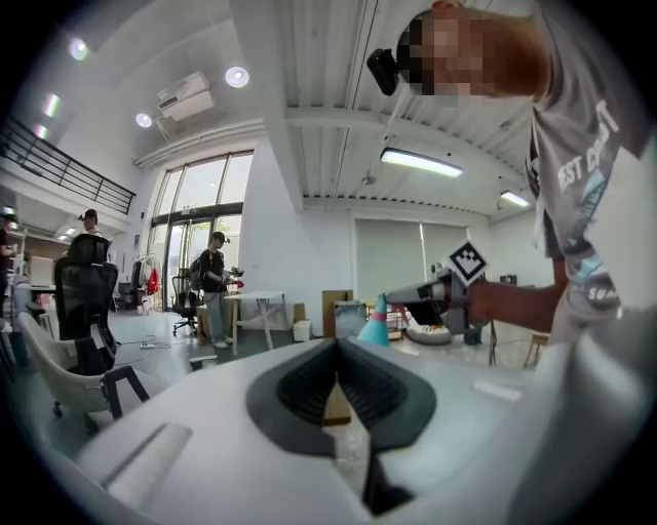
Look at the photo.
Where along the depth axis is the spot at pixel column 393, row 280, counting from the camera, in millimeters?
3269 millimeters
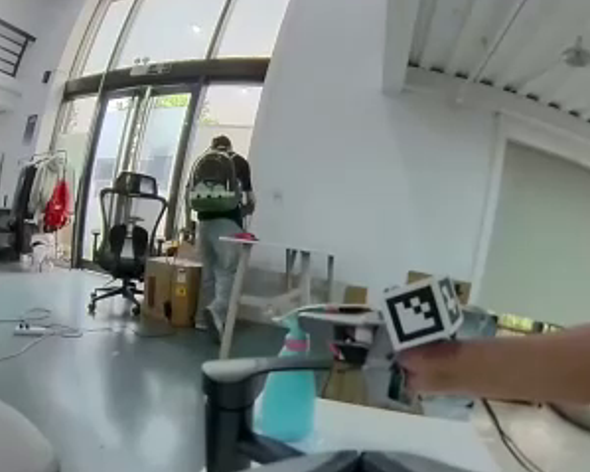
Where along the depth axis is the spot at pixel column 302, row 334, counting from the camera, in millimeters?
390 millimeters
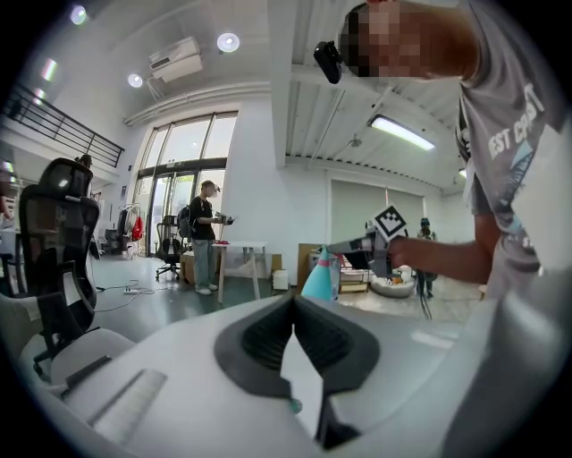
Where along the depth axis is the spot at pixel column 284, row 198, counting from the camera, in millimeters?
2886 millimeters
